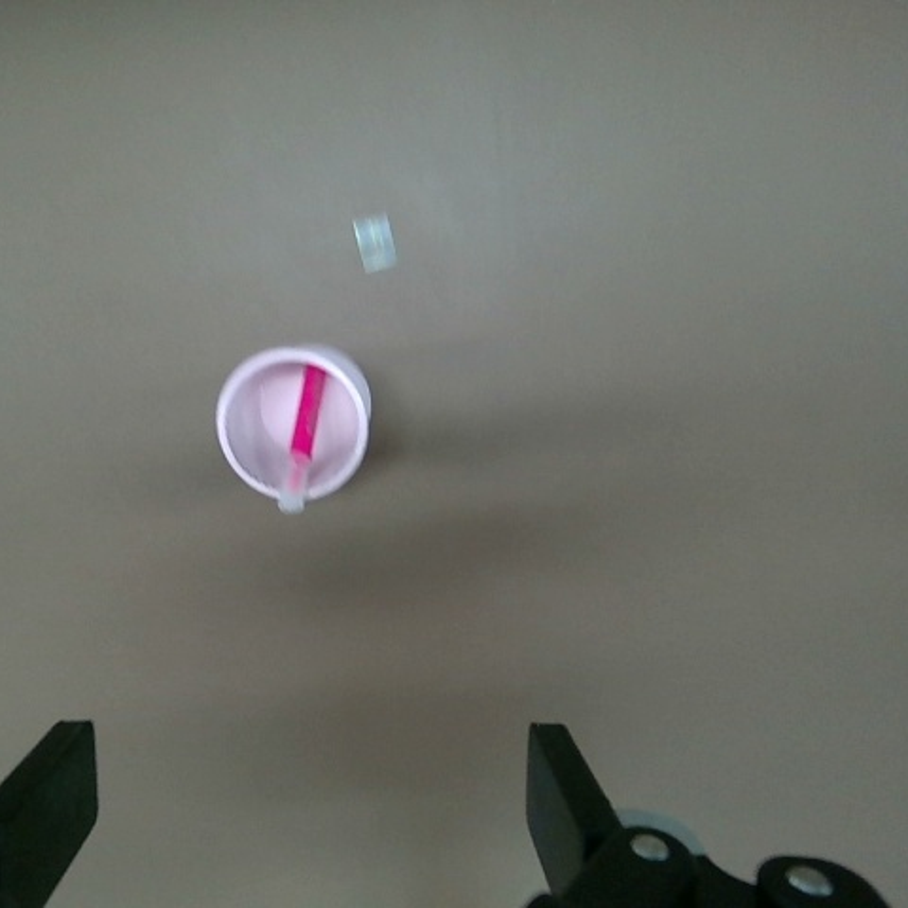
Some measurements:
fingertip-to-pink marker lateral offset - left: 3 cm
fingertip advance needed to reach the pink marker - 32 cm
